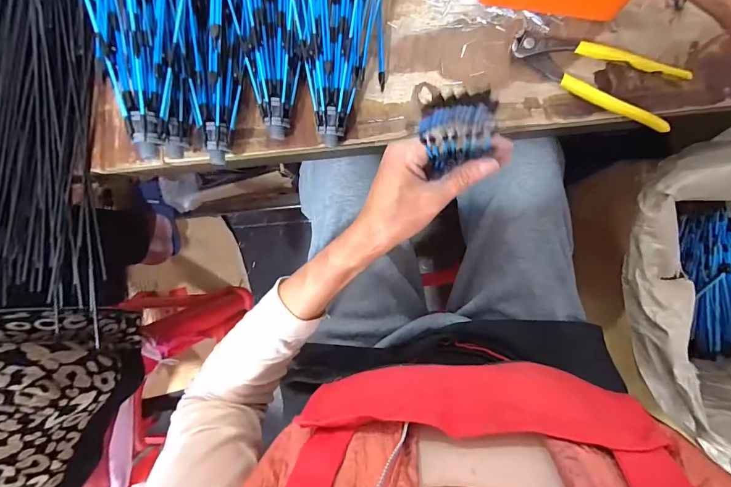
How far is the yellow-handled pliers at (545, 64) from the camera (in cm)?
34.7
